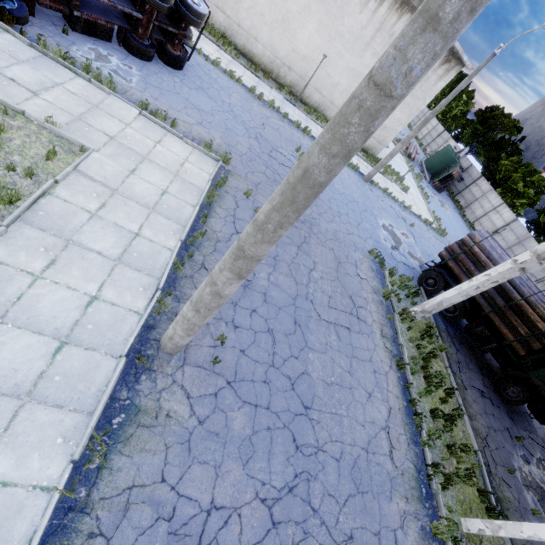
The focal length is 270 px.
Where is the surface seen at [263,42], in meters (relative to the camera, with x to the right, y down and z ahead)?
(-0.61, -15.63, 18.48)

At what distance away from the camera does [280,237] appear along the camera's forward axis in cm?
318

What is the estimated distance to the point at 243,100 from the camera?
15.1 m

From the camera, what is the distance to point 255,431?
592 cm

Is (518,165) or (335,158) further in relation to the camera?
(518,165)

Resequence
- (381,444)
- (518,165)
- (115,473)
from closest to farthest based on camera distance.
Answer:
(115,473) → (381,444) → (518,165)

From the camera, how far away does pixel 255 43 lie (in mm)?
18547

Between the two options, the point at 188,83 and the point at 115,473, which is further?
the point at 188,83

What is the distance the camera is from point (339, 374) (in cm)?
814

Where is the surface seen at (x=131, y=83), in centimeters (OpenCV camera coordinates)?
(-529, -708, 1023)

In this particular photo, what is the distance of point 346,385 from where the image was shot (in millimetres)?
8055

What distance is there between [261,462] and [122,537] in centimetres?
256

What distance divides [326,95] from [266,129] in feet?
30.2

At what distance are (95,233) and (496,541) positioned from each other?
14.0 meters

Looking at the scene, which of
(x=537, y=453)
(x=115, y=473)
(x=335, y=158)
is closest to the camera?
(x=335, y=158)

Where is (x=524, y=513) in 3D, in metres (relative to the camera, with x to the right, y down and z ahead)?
(8.66, 8.31, 9.38)

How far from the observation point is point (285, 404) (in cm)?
664

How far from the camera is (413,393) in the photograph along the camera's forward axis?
9328 mm

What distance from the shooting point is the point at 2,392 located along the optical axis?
416cm

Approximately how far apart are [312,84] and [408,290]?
1645 centimetres

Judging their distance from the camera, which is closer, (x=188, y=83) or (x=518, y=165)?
(x=188, y=83)

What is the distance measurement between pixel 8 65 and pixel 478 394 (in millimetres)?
20254

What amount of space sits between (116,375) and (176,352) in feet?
3.84
